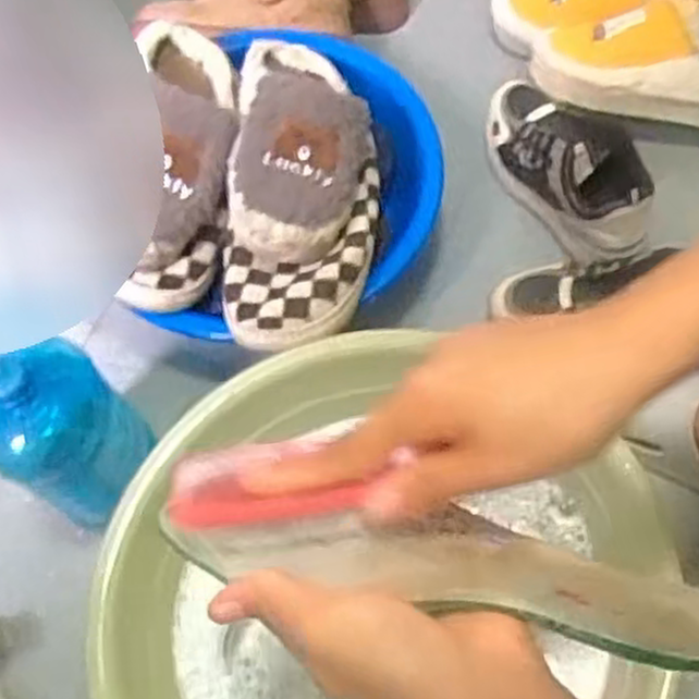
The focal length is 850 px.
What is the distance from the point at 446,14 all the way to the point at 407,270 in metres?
0.354

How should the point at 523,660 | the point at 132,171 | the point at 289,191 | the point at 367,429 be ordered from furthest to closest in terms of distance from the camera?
the point at 132,171, the point at 289,191, the point at 367,429, the point at 523,660

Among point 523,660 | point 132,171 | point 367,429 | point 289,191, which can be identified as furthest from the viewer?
point 132,171

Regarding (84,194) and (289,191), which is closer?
(289,191)

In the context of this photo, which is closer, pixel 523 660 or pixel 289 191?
pixel 523 660

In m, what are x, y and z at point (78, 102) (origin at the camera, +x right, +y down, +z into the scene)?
(-0.227, -0.211, 0.799)

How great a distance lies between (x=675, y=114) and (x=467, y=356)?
636 mm

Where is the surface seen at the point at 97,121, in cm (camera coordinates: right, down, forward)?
(-21.5, -19.9, 81.1)

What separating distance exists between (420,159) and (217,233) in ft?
0.732

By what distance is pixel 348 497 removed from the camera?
340 mm

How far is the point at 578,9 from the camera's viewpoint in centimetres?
90.6

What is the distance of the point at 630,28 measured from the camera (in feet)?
2.830

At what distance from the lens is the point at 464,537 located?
0.359 metres

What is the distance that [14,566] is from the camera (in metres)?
0.786

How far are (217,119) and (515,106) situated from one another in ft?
1.032

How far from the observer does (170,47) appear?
804mm

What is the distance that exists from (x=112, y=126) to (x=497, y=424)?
613mm

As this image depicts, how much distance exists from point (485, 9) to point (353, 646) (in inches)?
33.75

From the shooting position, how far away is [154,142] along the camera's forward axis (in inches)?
32.49

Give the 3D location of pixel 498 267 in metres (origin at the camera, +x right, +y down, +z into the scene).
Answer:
(0.155, -0.082, 0.859)

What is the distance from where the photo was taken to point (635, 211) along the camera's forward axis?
768 millimetres

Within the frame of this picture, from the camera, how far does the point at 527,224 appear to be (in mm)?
880
